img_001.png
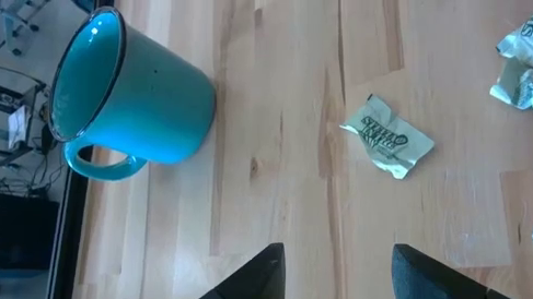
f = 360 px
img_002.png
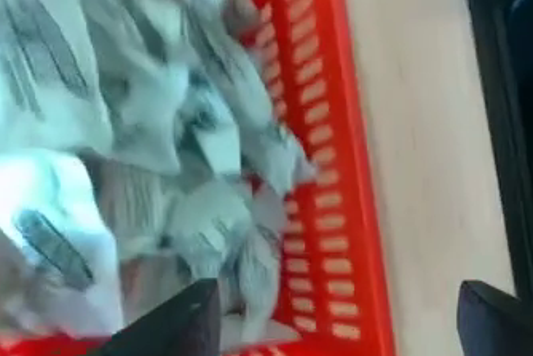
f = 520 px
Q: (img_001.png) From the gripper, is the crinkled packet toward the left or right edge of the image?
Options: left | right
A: right
